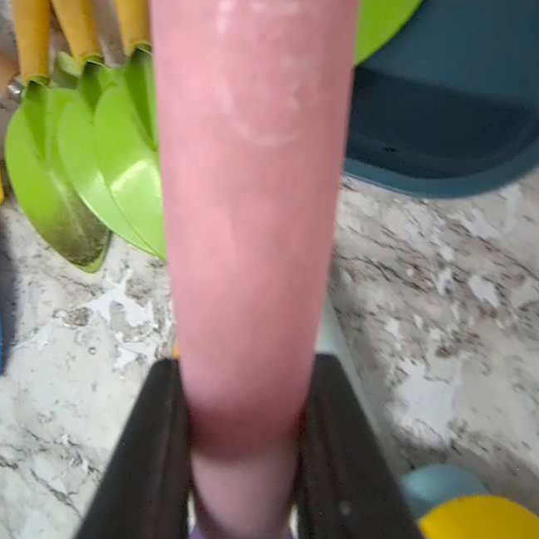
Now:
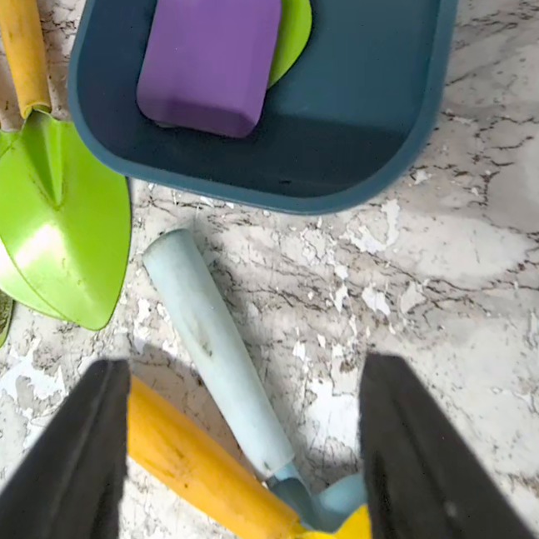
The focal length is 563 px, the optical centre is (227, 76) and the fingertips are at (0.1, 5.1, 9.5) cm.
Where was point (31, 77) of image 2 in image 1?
[136, 15]
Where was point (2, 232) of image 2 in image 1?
[102, 165]
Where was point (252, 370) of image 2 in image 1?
[340, 338]
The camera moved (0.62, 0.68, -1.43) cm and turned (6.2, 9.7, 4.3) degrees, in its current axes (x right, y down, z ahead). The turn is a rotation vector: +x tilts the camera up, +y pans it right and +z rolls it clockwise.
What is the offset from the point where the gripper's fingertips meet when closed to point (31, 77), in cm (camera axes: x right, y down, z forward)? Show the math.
Match in image 1: (136, 15)
Lens distortion: small
Without the rotation = (136, 15) rotated by (-6.2, -9.7, -4.3) degrees = (33, 86)
Parallax in y = 86 - 77 = 9 px, too small to triangulate
Depth ~ 32.1 cm
Right of the camera = (x - centre x) * depth / focal length = (31 - 227) * 32.1 / 563 = -11.2 cm
Down from the camera = (y - centre y) * depth / focal length = (77 - 76) * 32.1 / 563 = 0.1 cm
From the fingertips = (right, down, depth) - fingertips = (-11.2, 0.1, 32.1) - (0.1, 5.1, 9.5) = (-11.3, -5.0, 22.6) cm
Is that point where the fingertips would close? no
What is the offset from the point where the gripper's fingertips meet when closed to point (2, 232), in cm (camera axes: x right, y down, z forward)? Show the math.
Match in image 1: (102, 165)
Lens distortion: small, but non-square pixels can throw off triangulation
Depth ~ 29.2 cm
Right of the camera ~ -11.7 cm
Down from the camera ~ 7.6 cm
From the fingertips = (right, down, depth) - fingertips = (-11.7, 7.6, 29.2) - (0.1, 5.1, 9.5) = (-11.8, 2.5, 19.7) cm
Is that point where the fingertips would close? no
